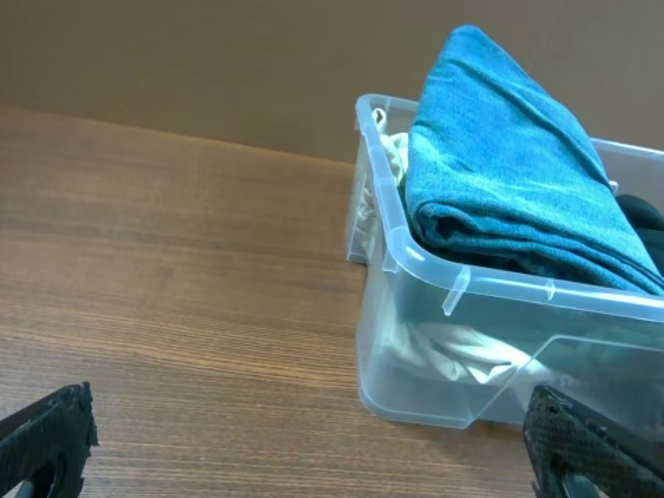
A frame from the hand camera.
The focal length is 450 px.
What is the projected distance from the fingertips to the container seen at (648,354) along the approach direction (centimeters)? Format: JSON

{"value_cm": 12.3}

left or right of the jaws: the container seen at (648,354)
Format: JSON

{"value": "right"}

